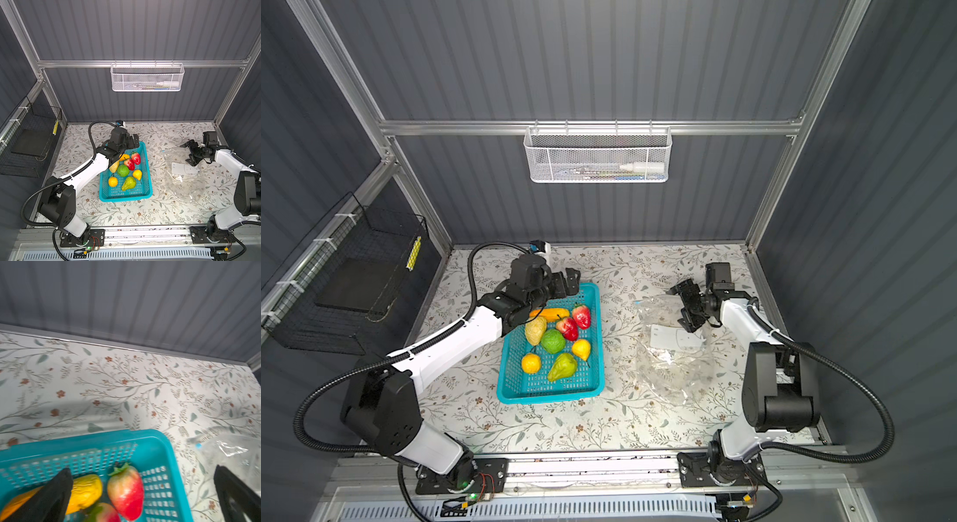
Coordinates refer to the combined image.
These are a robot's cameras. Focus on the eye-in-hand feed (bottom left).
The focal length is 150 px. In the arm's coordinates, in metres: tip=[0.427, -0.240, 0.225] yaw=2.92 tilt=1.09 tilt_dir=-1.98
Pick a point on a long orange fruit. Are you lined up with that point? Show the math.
Long orange fruit: at (84, 491)
Spot straight below the gripper: (103, 489)
Gap right in the image ≈ -0.031 m
Gap up in the image ≈ -0.004 m
Image right, in the arm's axes = (cos(yaw), sin(yaw)) = (cos(2.92), sin(2.92)) = (-0.976, 0.220)
Image up, in the arm's axes = (-sin(yaw), cos(yaw)) = (-0.220, -0.976)
Move = gap right × image right + gap up × image up = -0.031 × (-0.976, 0.220) + (-0.004) × (-0.220, -0.976) = (0.031, -0.003) m
New position = tip + move = (0.427, -0.240) + (0.031, -0.003) = (0.458, -0.243) m
Distance to move = √(0.031² + (-0.003)²) = 0.031 m
Lined up (within 0.02 m)? 0.031 ≥ 0.02, so no
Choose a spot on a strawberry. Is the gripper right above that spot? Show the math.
Strawberry: at (126, 489)
Spot straight below the gripper: (103, 489)
Gap right in the image ≈ 0.031 m
Gap up in the image ≈ 0.000 m
Image right, in the arm's axes = (cos(yaw), sin(yaw)) = (cos(2.92), sin(2.92)) = (-0.976, 0.220)
Image up, in the arm's axes = (-sin(yaw), cos(yaw)) = (-0.220, -0.976)
Move = gap right × image right + gap up × image up = 0.031 × (-0.976, 0.220) + 0.000 × (-0.220, -0.976) = (-0.030, 0.007) m
New position = tip + move = (0.427, -0.240) + (-0.030, 0.007) = (0.397, -0.233) m
Distance to move = √((-0.030)² + 0.007²) = 0.031 m
Lined up (within 0.02 m)? 0.031 ≥ 0.02, so no
